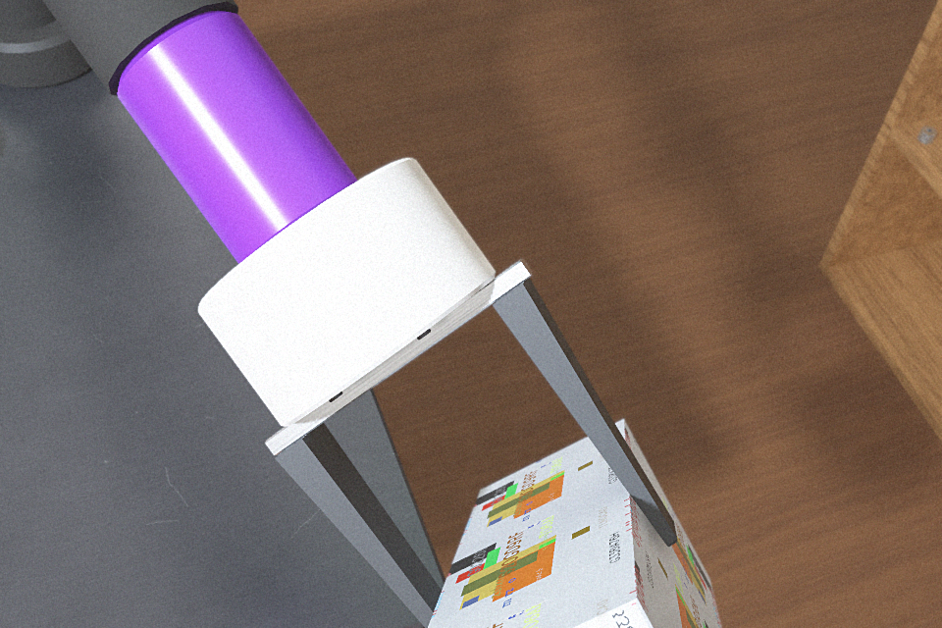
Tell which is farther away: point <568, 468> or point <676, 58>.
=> point <676, 58>
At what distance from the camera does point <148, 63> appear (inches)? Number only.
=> 12.3
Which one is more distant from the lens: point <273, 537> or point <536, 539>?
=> point <273, 537>
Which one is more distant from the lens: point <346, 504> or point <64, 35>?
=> point <64, 35>
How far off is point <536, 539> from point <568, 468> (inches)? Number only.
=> 2.6
